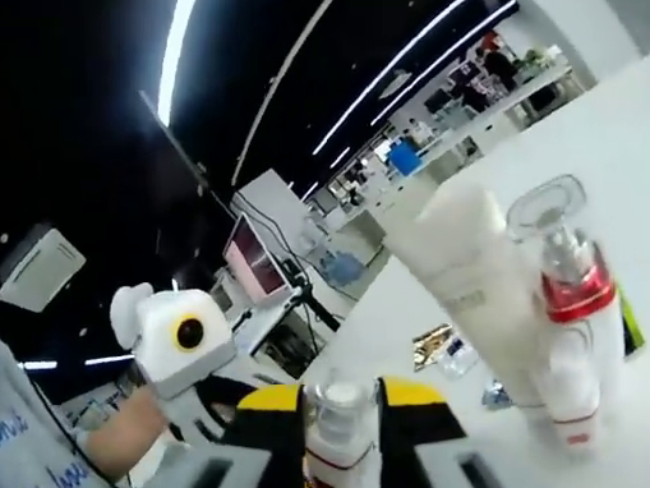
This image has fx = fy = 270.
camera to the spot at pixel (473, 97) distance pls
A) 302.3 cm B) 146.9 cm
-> A
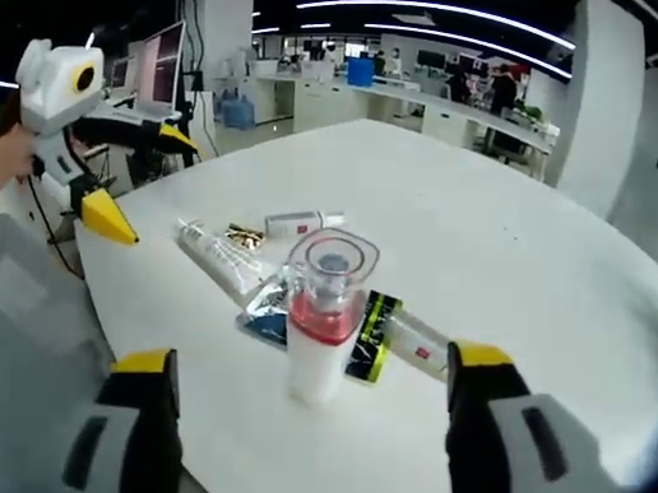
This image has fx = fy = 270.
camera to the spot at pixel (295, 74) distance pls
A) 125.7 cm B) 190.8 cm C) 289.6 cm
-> C
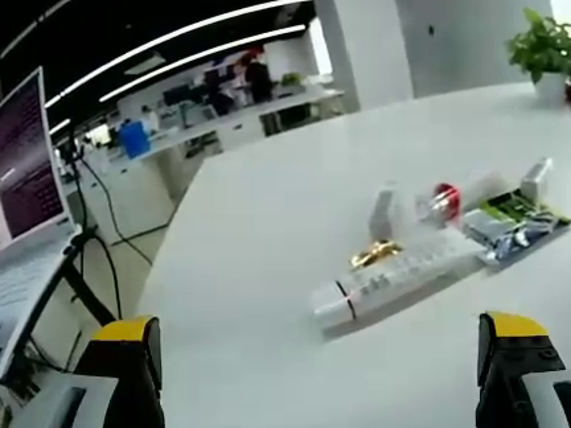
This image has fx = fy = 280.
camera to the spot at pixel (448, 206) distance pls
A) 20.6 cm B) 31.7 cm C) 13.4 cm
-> B
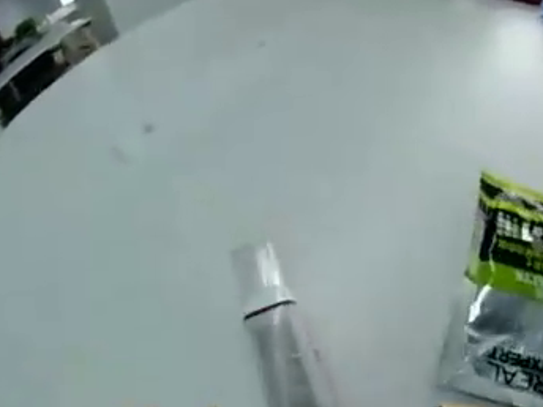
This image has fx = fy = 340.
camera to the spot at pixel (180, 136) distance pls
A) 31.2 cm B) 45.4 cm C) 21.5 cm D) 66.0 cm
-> A
